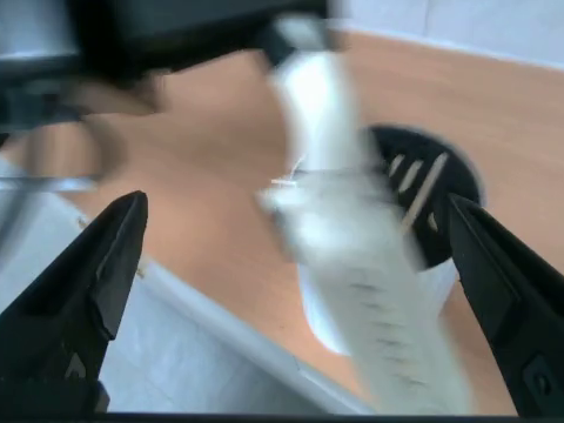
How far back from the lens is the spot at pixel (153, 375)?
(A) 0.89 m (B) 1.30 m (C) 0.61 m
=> (B) 1.30 m
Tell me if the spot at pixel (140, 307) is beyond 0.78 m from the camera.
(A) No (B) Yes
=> (B) Yes
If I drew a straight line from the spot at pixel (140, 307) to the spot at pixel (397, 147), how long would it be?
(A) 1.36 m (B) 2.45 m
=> (A) 1.36 m
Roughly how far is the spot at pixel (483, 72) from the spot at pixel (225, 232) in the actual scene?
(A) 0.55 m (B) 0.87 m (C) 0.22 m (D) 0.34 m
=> (A) 0.55 m
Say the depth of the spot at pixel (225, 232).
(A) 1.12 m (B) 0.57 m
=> (B) 0.57 m
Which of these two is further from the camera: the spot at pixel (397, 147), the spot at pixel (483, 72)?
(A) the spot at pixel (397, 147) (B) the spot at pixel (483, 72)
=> (B) the spot at pixel (483, 72)
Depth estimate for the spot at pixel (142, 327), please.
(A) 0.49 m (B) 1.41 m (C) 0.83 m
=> (B) 1.41 m
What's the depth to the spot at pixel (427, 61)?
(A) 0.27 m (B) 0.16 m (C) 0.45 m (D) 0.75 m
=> (D) 0.75 m
